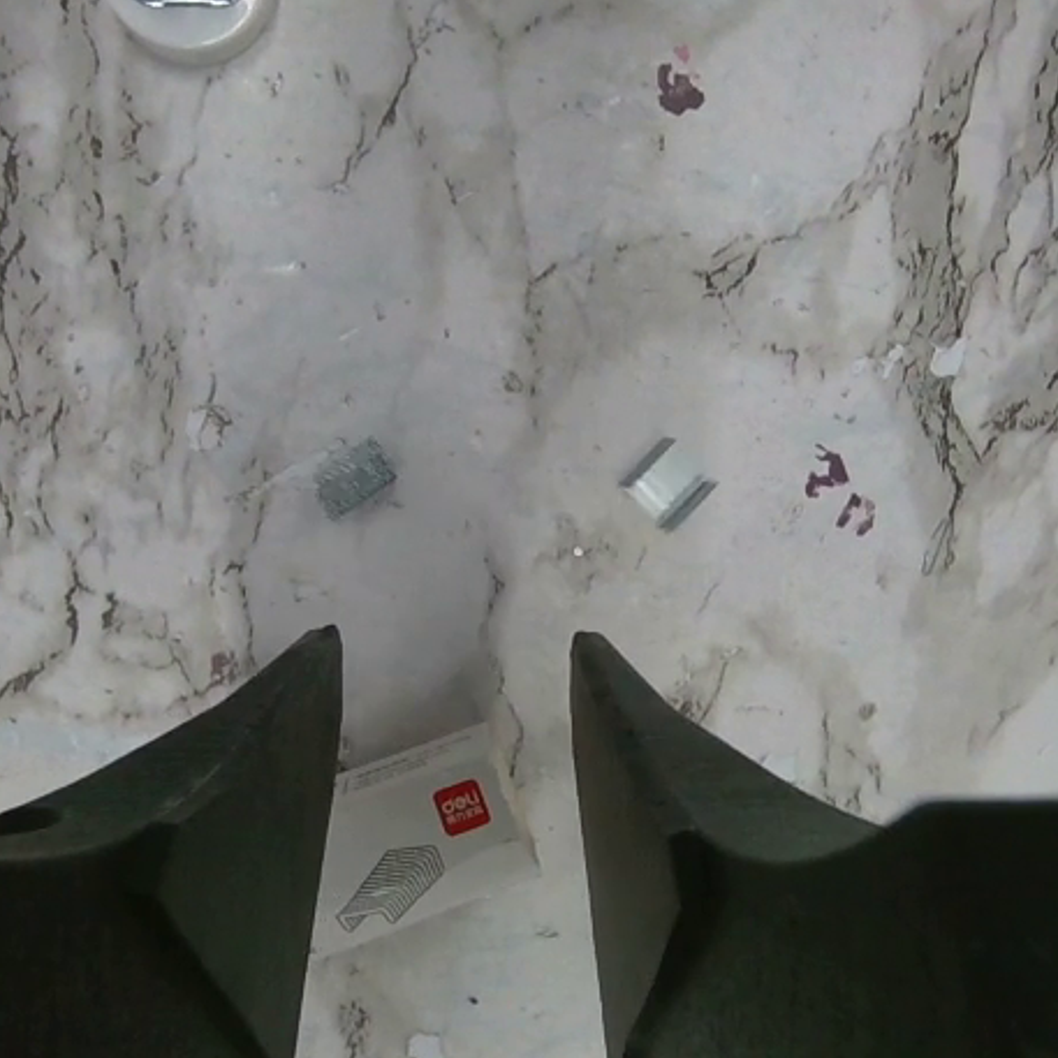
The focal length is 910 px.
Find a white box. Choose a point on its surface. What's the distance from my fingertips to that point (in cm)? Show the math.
Where the fingertips would meet: pixel (455, 654), depth: about 14.9 cm
White box: pixel (429, 839), depth: about 16.2 cm
Forward = object depth - fingertip depth = 16.2 - 14.9 = 1.3 cm
Right of the fingertips: about -0.5 cm
Down from the fingertips: about 3.5 cm
Total distance = sqrt(forward^2 + right^2 + down^2) = sqrt(1.3^2 + (-0.5)^2 + 3.5^2) = 3.8 cm
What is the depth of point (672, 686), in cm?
18.9
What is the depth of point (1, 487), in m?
0.160
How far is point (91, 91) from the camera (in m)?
0.149
